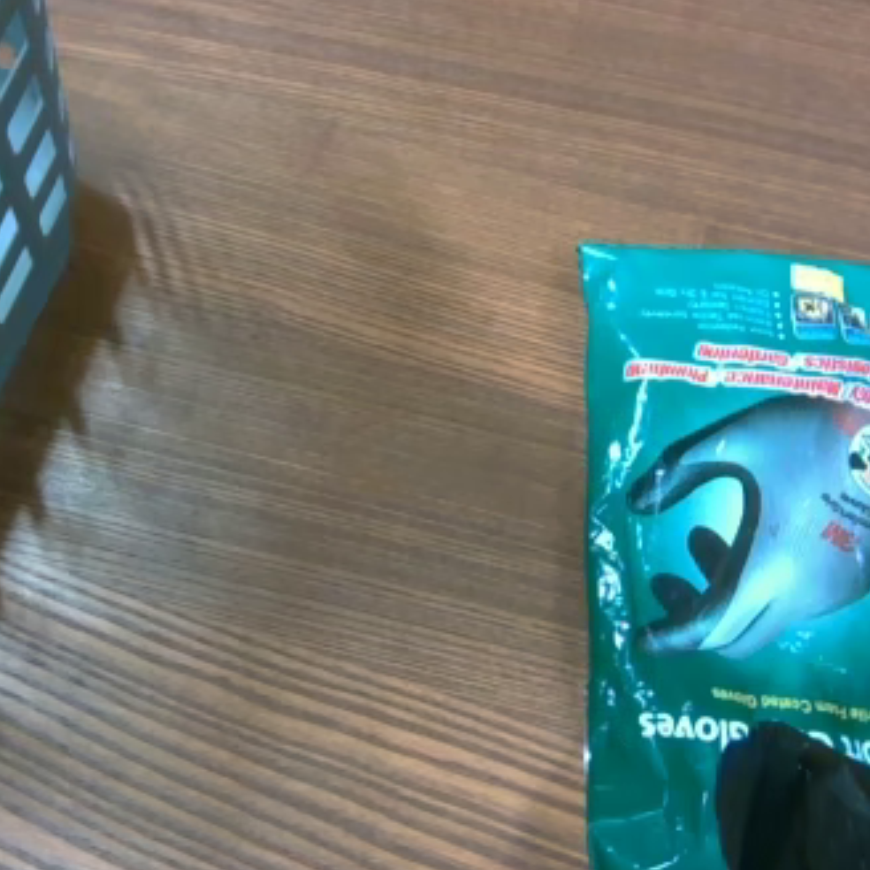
If the end effector travels 0.11 m straight along where it's pointed, does it stop short of the teal packet located at column 767, row 553?
1: Yes
2: No
1: Yes
In order to align with the teal packet located at column 767, row 553, should the arm translate left or right?
1: left
2: right
2: right
